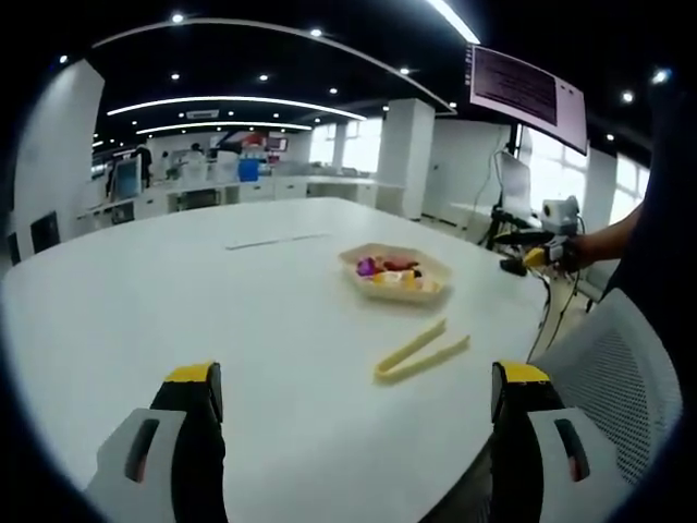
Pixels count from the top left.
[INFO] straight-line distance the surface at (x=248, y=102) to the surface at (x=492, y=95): 5996 mm
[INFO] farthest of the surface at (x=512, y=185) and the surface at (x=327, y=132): the surface at (x=327, y=132)
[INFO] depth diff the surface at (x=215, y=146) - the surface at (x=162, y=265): 4836 mm
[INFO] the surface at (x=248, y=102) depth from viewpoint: 4264 mm
